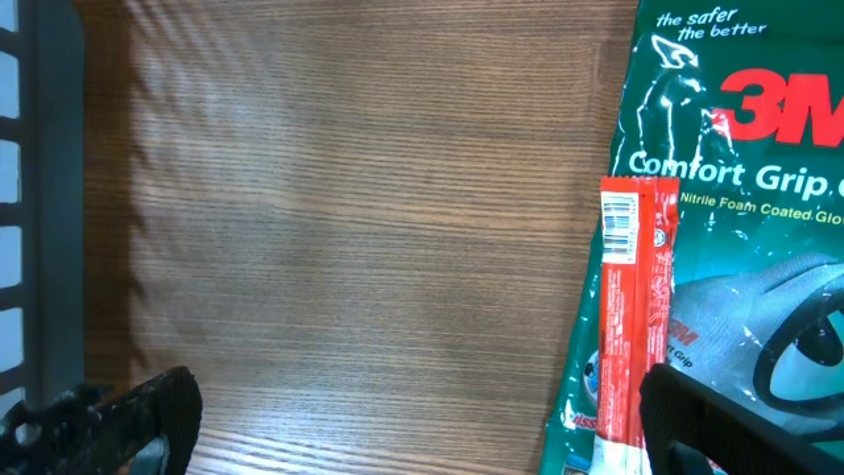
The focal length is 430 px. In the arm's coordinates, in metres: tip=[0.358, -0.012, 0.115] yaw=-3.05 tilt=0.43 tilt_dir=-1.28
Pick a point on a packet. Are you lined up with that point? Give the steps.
Packet: at (731, 114)
Where the gripper would land: (444, 296)
Offset right in the picture: about 0.122 m
Offset up in the picture: about 0.085 m
Picture right, in the arm's axes = (cos(yaw), sin(yaw)) = (cos(-3.05), sin(-3.05)) = (-0.996, -0.091)
Picture up, in the arm's axes = (-sin(yaw), cos(yaw)) = (0.091, -0.996)
Move = offset right * picture right + offset up * picture up = 0.122 * (-0.996, -0.091) + 0.085 * (0.091, -0.996) = (-0.114, -0.096) m
Goal = tip + move = (0.358, -0.012) + (-0.114, -0.096) = (0.244, -0.108) m
Distance to move = sqrt((-0.114)^2 + (-0.096)^2) = 0.149 m
Lined up (within 0.02 m)? 0.149 >= 0.02, so no
